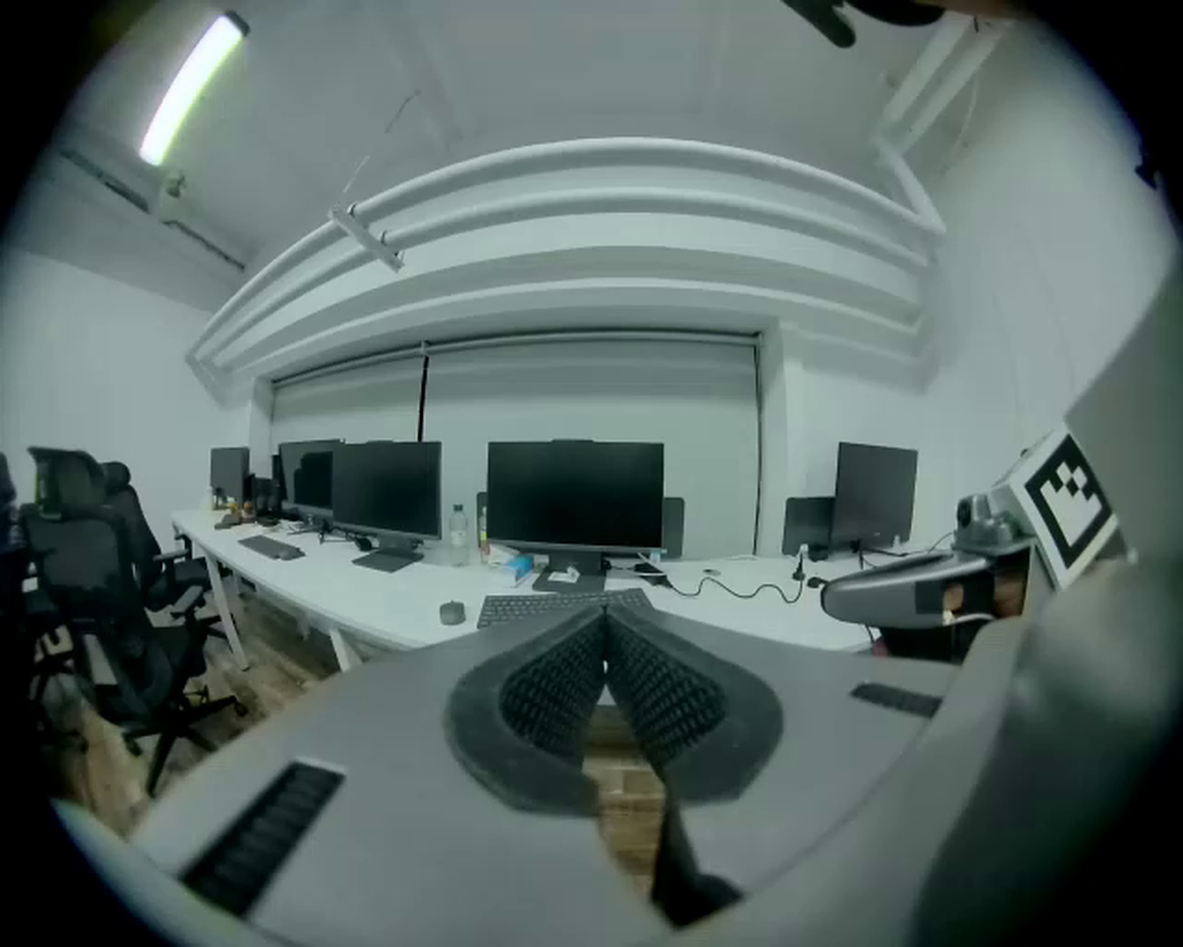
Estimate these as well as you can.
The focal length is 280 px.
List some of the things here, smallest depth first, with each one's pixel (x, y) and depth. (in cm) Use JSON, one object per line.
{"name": "black computer mouse", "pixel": [451, 613], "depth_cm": 55.9}
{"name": "black keyboard", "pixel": [496, 609], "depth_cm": 60.2}
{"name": "black computer monitor", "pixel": [573, 502], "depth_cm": 80.4}
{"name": "black computer monitor", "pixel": [390, 492], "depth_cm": 82.6}
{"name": "clear plastic bottle", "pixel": [457, 522], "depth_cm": 89.0}
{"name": "black computer monitor", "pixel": [806, 520], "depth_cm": 95.2}

